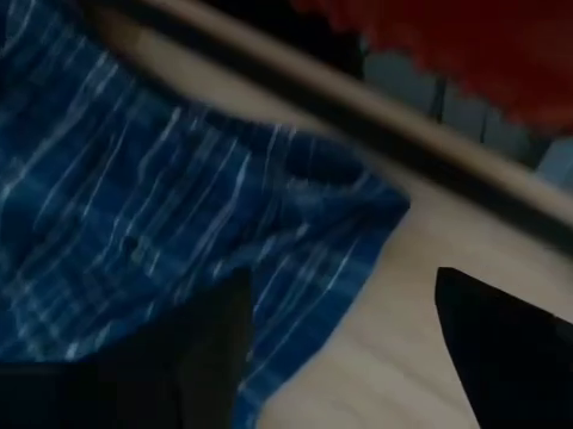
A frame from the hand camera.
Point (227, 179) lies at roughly 0.31 m from the camera.
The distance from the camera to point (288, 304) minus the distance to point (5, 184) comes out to -0.05 m.
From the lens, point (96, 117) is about 0.34 m away.
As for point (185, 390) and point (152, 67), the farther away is point (152, 67).
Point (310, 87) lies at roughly 0.31 m from the camera.
